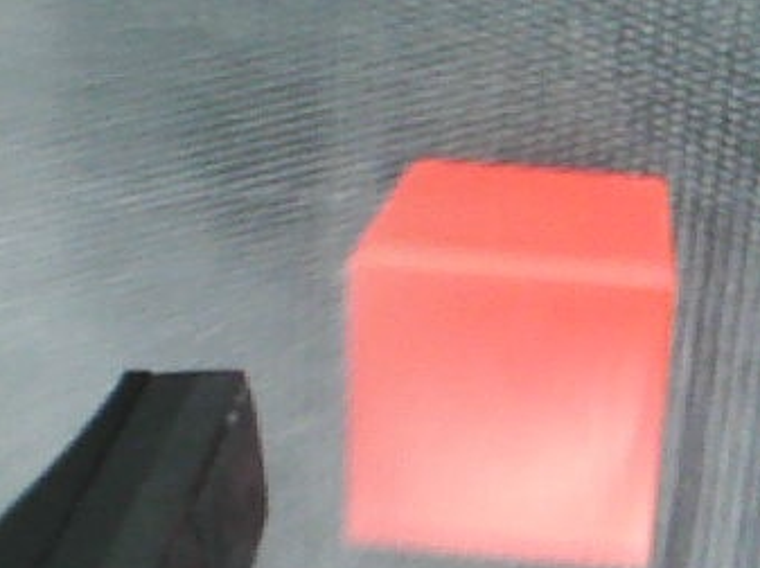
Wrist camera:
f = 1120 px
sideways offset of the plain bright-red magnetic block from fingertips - Left: 0.3 cm.
